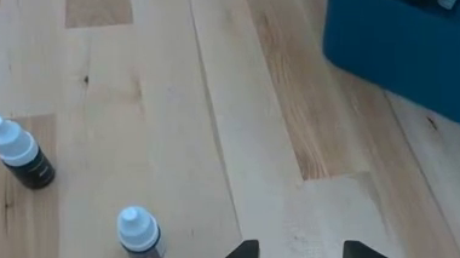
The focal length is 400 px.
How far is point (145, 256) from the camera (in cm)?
19.1
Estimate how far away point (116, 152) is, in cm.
23.3
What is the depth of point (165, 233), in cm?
21.3
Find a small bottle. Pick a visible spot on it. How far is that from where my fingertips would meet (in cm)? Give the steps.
Where the fingertips would meet: at (301, 255), depth ≈ 10.9 cm
Small bottle: at (16, 148), depth ≈ 18.5 cm
Ahead = object depth - fingertip depth = 18.5 - 10.9 = 7.6 cm
Right of the fingertips ≈ -12.7 cm
Down from the fingertips ≈ -3.7 cm
Total distance = sqrt(ahead^2 + right^2 + down^2) = sqrt(7.6^2 + (-12.7)^2 + (-3.7)^2) = 15.3 cm
